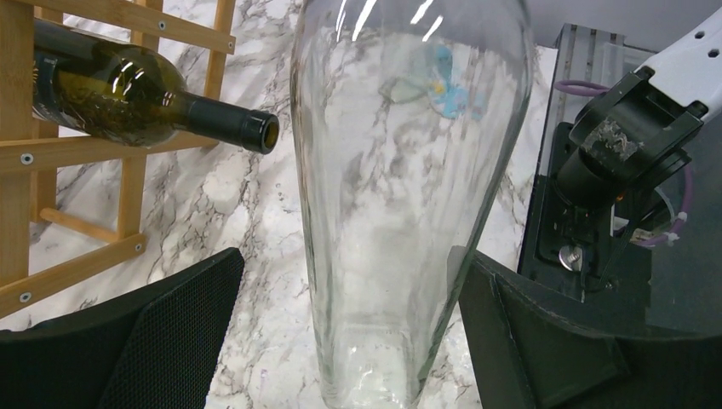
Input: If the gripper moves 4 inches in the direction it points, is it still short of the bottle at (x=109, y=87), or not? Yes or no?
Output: yes
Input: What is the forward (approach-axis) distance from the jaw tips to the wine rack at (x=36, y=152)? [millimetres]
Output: 106 millimetres
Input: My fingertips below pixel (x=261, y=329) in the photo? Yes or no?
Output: no
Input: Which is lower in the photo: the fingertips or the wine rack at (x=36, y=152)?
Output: the fingertips
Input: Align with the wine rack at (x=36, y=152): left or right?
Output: left
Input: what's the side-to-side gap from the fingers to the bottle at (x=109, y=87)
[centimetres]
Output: left 16.6 centimetres
